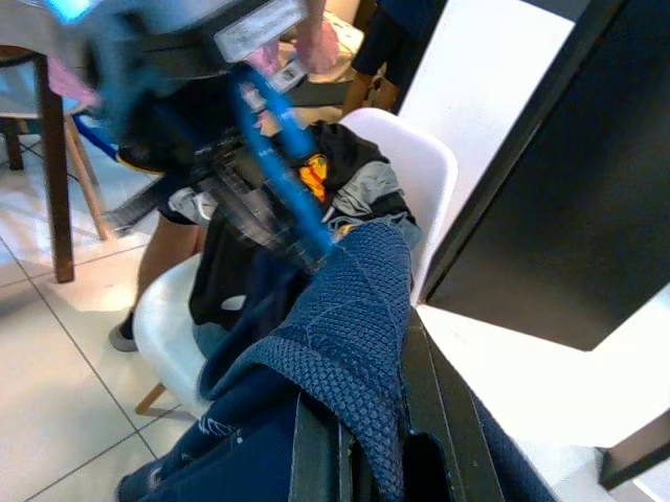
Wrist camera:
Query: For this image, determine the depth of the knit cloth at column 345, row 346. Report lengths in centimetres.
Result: 7.1
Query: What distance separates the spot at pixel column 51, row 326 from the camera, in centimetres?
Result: 96.8
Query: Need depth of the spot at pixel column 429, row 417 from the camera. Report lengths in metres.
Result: 0.065
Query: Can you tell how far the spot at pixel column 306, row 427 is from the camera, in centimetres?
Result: 6.3
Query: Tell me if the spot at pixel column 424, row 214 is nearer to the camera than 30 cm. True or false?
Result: False
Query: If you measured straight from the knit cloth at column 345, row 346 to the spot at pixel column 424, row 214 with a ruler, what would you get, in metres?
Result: 0.689
